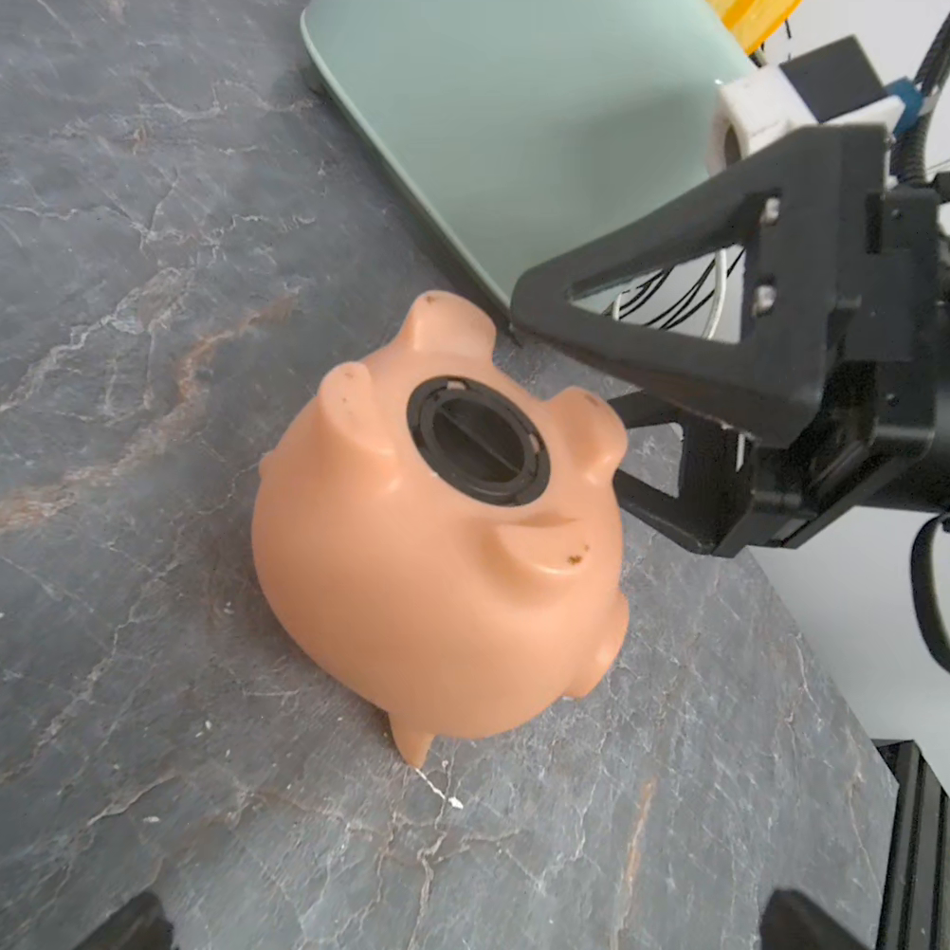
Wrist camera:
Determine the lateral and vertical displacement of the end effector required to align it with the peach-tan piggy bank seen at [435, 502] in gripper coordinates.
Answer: Move the gripper 7 millimetres to the left and 26 millimetres up.
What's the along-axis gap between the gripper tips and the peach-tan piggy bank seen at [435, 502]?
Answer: 82 millimetres more.
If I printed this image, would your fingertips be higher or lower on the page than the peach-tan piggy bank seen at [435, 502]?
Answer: In the image, the fingertips appear lower than the peach-tan piggy bank seen at [435, 502].
